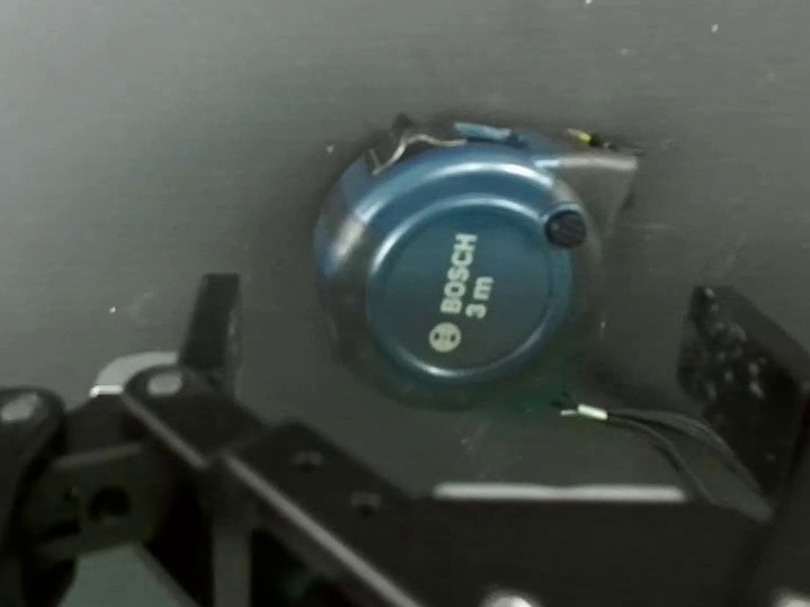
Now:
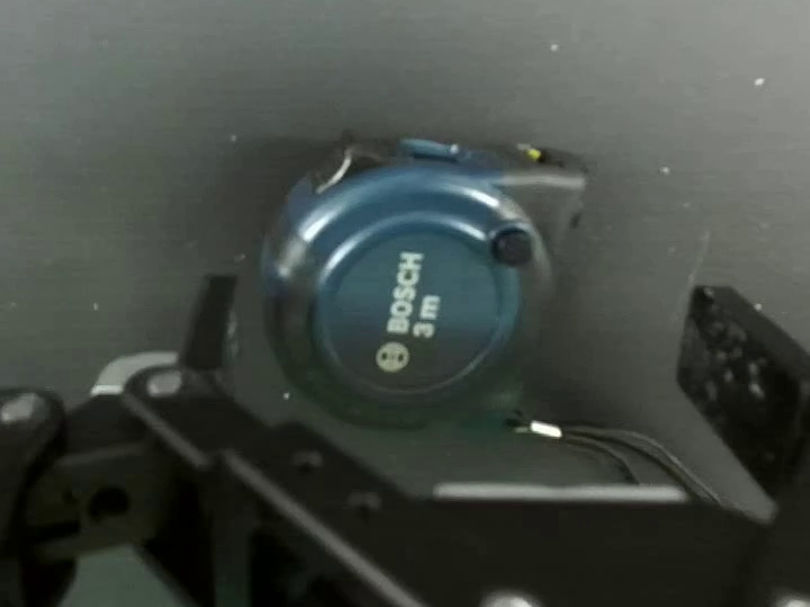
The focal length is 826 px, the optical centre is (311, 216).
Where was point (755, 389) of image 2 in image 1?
on the gripper
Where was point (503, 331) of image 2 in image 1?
moved
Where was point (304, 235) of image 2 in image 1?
moved
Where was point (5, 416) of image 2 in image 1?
on the gripper
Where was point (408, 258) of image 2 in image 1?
moved
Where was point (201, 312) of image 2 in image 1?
on the gripper
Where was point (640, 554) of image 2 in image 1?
on the gripper
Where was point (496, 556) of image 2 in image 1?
on the gripper
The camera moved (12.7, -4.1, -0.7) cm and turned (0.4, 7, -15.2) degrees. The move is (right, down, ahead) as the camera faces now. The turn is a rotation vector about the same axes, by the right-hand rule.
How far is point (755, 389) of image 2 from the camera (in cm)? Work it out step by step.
Match in image 1: it moves with the camera, so can't triangulate
Depth by eye ≈ 13.5 cm
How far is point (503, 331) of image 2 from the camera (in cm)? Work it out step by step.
Match in image 1: it moved, so can't triangulate
Depth by eye ≈ 17.2 cm
